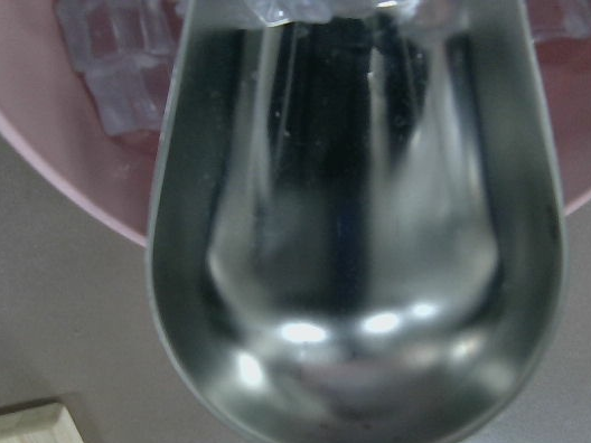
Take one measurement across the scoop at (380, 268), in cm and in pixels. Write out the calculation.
Actual size ≈ 10.4 cm
Edges: (149, 268), (562, 268)
Size in pixels = 562 − 149 = 413 px
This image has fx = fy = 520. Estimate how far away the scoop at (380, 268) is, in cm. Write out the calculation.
Distance from the camera = focal length × actual size ÷ size in pixels = 520 × 10.4 ÷ 413 = 13.1 cm
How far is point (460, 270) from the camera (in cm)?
13.3
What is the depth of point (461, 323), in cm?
13.1
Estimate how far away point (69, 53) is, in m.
0.148
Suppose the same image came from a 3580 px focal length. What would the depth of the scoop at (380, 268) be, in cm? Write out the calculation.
Distance from the camera = focal length × actual size ÷ size in pixels = 3580 × 10.4 ÷ 413 = 90.2 cm
